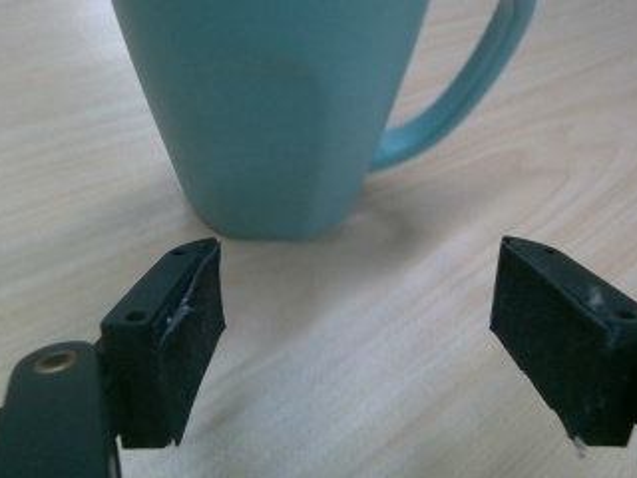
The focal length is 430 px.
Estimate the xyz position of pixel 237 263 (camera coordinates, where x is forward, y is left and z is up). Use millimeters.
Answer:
(156, 29, -9)

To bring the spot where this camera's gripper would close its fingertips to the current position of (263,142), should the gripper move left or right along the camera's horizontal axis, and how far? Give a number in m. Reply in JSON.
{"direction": "left", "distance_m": 0.024}

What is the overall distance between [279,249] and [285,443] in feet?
0.220

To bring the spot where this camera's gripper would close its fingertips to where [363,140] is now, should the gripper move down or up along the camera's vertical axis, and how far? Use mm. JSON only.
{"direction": "up", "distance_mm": 37}

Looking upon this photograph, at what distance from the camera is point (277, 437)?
123mm

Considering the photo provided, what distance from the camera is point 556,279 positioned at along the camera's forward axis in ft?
0.265

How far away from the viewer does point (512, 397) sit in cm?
13.6

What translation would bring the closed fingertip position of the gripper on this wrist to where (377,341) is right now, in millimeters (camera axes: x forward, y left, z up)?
(30, -10, -26)

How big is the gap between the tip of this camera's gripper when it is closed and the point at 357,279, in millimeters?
44

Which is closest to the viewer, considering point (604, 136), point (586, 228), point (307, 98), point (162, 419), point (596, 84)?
point (162, 419)

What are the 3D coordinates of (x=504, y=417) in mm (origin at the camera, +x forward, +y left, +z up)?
(132, -57, -55)

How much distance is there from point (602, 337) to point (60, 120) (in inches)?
8.45

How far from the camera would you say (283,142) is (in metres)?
0.119

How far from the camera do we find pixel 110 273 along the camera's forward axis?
0.149 meters

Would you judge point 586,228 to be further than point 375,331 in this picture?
Yes

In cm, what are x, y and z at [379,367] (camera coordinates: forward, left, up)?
(13.8, -1.9, -4.1)

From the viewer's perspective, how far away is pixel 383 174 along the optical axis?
19.1 cm

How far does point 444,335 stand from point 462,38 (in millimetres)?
208

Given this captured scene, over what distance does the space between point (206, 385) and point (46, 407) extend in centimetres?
7.7

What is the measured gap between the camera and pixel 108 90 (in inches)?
8.18

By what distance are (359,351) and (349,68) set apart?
8.6cm

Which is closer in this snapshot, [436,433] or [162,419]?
[162,419]

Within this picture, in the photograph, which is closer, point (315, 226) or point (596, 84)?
point (315, 226)

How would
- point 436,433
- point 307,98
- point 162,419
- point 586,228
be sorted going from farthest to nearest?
1. point 586,228
2. point 436,433
3. point 307,98
4. point 162,419

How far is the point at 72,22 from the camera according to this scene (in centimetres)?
24.0

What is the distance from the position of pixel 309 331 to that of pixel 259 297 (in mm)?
21

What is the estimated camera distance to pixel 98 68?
0.217 metres
